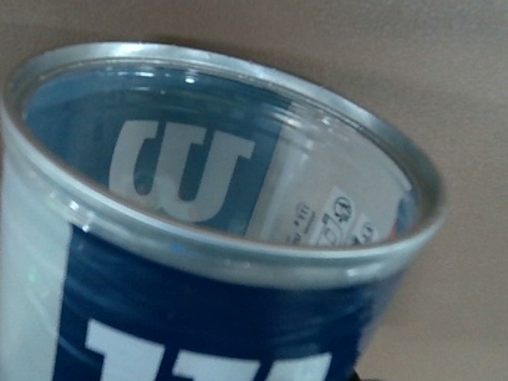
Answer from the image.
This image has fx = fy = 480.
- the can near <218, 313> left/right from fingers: 1.4 centimeters to the right
